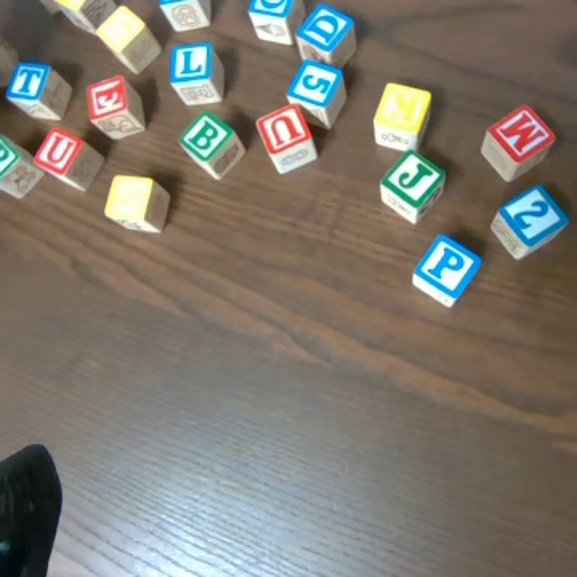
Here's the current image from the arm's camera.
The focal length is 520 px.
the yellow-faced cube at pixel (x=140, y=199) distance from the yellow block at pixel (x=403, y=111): 0.18 meters.
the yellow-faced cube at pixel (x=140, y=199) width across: 0.04 meters.
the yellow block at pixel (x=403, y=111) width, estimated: 0.03 meters.
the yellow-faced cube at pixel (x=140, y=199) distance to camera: 0.35 meters.
